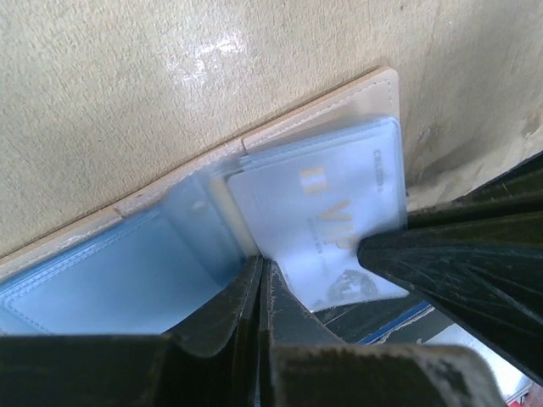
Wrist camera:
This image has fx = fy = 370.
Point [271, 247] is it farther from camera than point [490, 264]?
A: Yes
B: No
A
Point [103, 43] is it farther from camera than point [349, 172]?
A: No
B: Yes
A
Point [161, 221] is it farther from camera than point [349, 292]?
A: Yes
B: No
B
